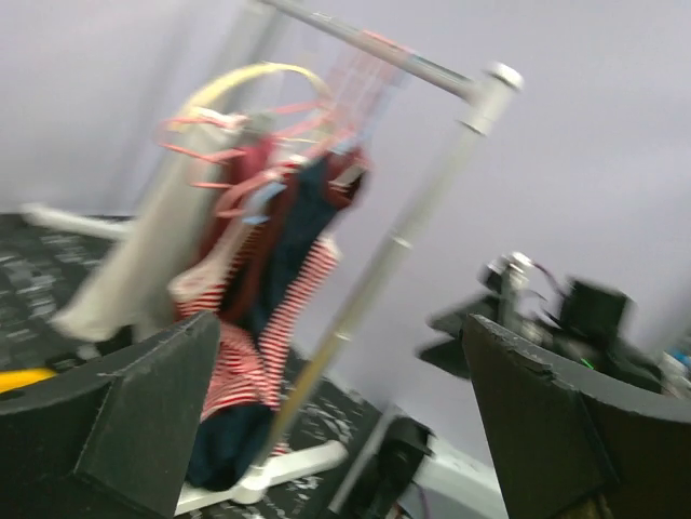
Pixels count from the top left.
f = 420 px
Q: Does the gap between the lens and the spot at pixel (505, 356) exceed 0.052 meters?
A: Yes.
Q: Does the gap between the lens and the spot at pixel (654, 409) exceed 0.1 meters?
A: No.
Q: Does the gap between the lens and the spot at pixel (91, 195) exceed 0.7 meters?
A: Yes.
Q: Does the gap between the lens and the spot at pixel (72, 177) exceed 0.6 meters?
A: Yes.
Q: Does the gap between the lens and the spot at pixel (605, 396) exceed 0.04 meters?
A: Yes.
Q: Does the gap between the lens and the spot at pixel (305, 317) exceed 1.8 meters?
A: No.
